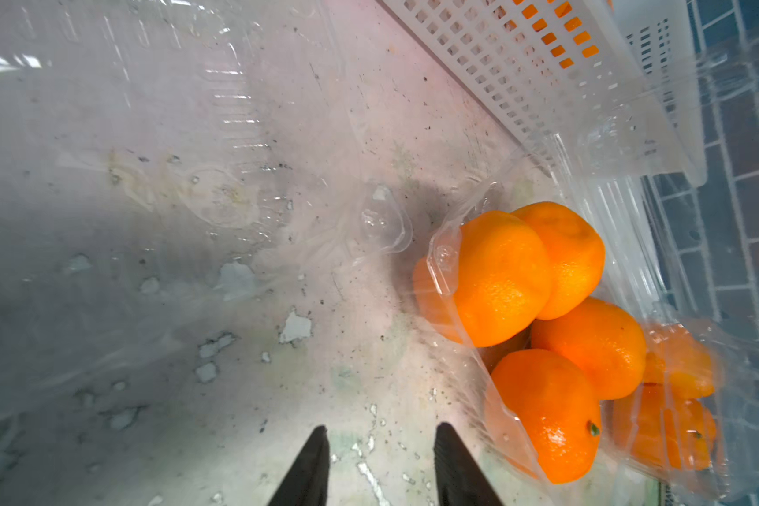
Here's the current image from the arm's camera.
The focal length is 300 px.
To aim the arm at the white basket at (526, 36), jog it 3.7 inches to the right and 4.8 inches up.
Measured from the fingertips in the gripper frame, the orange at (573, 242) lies 4.5 inches to the right, 0.6 inches up and 4.0 inches forward.
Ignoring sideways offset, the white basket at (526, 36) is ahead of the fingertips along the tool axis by 6.8 inches.
